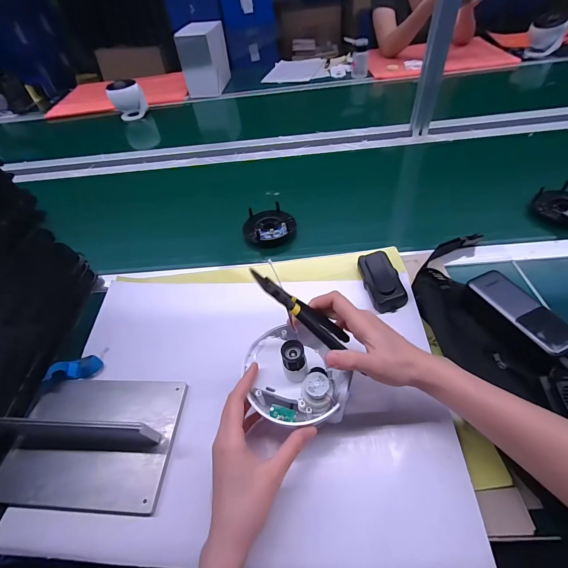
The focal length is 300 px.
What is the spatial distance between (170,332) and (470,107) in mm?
1589

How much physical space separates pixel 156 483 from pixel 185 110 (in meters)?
1.272

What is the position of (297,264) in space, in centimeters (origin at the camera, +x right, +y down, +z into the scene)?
(2.2, -3.4, 51.1)

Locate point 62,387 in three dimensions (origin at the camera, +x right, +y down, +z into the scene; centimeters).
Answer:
(-30.6, 14.2, 41.6)

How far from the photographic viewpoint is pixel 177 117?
118.8cm

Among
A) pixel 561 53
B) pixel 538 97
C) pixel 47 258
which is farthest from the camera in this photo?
pixel 538 97

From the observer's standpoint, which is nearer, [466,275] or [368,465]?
[368,465]

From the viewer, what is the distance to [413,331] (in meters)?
0.416

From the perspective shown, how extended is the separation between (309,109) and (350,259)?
1304mm

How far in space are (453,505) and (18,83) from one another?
2021 millimetres

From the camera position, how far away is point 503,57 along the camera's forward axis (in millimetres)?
1142

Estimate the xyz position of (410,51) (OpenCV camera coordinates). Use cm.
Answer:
(49.5, -91.0, 118.1)

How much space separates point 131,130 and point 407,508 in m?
1.373

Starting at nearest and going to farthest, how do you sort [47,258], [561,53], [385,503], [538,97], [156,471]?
[385,503] < [156,471] < [47,258] < [561,53] < [538,97]

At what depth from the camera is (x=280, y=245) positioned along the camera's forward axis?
1.943 feet

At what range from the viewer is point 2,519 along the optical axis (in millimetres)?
332

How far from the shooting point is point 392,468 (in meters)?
0.322

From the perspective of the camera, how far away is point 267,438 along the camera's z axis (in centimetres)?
36.8

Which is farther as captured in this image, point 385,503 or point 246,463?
point 385,503

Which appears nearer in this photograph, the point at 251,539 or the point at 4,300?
the point at 251,539

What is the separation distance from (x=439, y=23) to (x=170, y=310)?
0.812m

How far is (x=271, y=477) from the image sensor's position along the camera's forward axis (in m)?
0.277

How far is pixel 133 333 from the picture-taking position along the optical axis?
47.9 cm
